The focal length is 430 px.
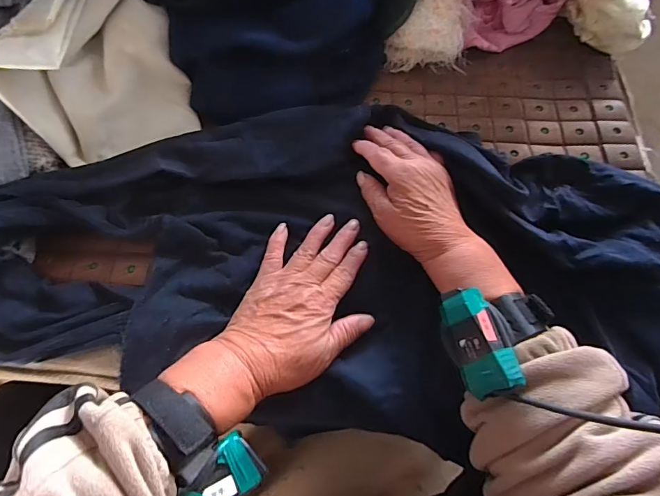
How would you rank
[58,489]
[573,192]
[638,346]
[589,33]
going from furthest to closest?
[589,33] → [573,192] → [638,346] → [58,489]

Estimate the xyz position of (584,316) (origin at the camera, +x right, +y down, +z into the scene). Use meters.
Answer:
(0.218, 0.056, 0.380)

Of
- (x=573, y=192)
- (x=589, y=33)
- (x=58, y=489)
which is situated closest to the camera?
(x=58, y=489)

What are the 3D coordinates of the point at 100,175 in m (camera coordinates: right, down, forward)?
(-0.223, -0.071, 0.404)

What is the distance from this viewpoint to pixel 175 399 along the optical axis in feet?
0.970

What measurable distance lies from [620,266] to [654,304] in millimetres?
39

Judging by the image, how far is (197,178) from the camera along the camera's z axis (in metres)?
0.406

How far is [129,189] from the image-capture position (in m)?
0.397

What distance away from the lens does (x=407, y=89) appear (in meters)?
0.483

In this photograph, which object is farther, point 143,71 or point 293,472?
point 293,472

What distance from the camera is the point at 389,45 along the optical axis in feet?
1.574

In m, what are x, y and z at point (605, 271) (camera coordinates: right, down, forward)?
(0.239, 0.018, 0.380)

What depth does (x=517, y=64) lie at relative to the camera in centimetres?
49.4

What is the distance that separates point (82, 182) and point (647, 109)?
1417 mm

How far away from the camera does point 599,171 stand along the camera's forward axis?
1.388ft

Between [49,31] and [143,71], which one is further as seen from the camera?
[143,71]

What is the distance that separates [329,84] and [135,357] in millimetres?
331

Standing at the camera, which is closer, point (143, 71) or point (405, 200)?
point (405, 200)

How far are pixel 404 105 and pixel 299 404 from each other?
0.331 metres

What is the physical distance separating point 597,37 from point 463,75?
0.157 meters

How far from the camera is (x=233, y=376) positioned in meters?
0.320

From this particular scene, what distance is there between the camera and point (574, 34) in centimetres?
50.1

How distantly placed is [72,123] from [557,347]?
47.5 centimetres
